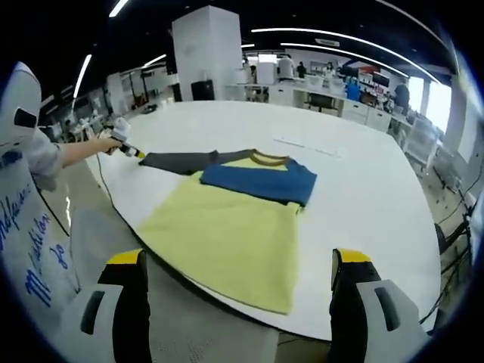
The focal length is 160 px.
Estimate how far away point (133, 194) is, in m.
0.434
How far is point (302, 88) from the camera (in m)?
2.025
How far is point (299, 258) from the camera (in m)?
0.264
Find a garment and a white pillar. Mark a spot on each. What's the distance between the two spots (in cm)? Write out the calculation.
Garment: at (291, 184), depth ≈ 41.1 cm
White pillar: at (207, 57), depth ≈ 225.8 cm
Offset across the image ≈ 241.9 cm
Depth offset = 225.8 − 41.1 = 184.7 cm
Distance = √(offset across the image² + depth offset²) = √(241.9² + 184.7²) = 304.4 cm
